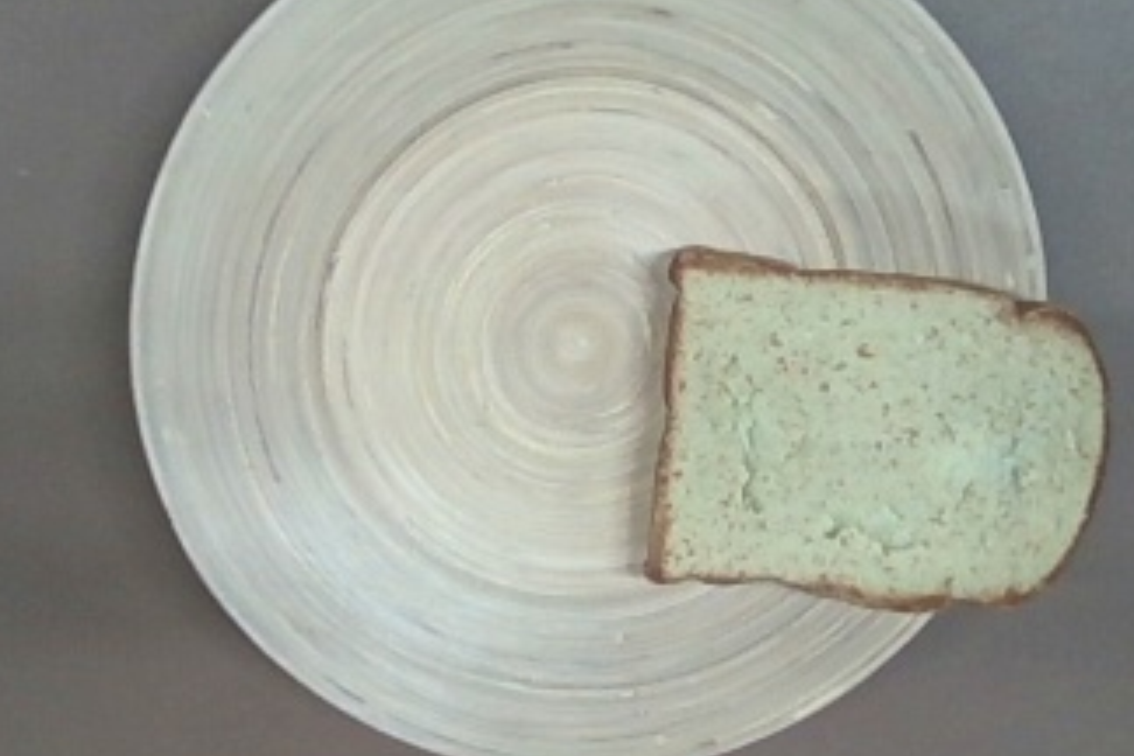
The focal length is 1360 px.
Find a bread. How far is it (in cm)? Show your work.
Position in the image: (887, 439)
Edge pixels: (665, 412), (1100, 467)
Span in the image = √((1100 − 665)² + (467 − 412)²) = 438 px
Real span ≈ 14.0 cm
Distance from the camera = focal length × real span / span in the image = 1360 × 14.0 / 438 = 43.5 cm
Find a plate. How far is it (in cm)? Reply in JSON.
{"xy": [435, 180], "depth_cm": 45.9}
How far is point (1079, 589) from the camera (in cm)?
51.7
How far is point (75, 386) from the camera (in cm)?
48.9
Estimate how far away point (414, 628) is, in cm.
48.8
